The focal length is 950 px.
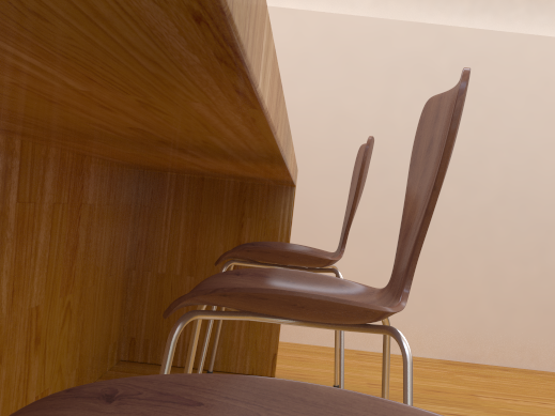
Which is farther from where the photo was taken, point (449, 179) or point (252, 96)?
point (449, 179)

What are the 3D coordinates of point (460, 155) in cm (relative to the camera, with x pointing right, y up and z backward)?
(66, 19, -346)

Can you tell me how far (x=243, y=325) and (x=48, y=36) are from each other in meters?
2.33

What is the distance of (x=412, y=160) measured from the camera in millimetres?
1472

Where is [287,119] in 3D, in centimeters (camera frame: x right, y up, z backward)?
(1, 11, -114)

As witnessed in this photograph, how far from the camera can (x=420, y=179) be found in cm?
137

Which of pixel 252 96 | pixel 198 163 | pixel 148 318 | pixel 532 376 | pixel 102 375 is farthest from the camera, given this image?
pixel 532 376

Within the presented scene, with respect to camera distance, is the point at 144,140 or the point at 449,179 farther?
the point at 449,179

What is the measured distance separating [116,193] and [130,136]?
132 centimetres

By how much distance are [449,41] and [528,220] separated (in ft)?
2.33

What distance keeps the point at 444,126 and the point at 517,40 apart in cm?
231

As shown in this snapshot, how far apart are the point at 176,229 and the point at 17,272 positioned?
1093 mm

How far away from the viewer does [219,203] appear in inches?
107

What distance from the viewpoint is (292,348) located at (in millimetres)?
3350

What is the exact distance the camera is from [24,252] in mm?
1675

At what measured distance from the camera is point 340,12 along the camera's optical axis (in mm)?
3697

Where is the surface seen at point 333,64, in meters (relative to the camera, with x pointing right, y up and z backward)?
(0.20, 0.52, -3.48)

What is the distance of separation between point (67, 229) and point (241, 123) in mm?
1273

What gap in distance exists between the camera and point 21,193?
5.35ft

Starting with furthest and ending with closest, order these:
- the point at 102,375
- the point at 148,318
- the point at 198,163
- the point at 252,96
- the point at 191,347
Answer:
the point at 148,318, the point at 102,375, the point at 198,163, the point at 191,347, the point at 252,96

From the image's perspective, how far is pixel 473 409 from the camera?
257 centimetres

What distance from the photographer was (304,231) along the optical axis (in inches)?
137

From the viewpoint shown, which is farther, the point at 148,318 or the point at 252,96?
the point at 148,318
